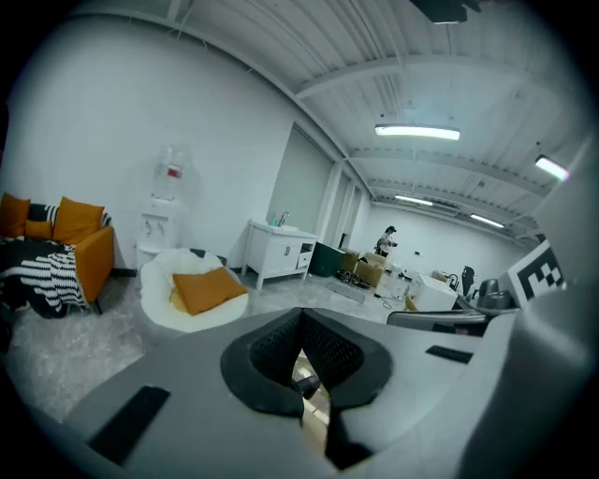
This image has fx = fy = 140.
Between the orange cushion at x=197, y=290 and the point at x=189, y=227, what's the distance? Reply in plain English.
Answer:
My estimate is 2.4 feet.
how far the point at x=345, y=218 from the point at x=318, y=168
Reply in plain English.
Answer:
About 5.3 feet apart.
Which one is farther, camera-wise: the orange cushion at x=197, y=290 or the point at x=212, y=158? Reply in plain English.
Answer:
The point at x=212, y=158 is more distant.
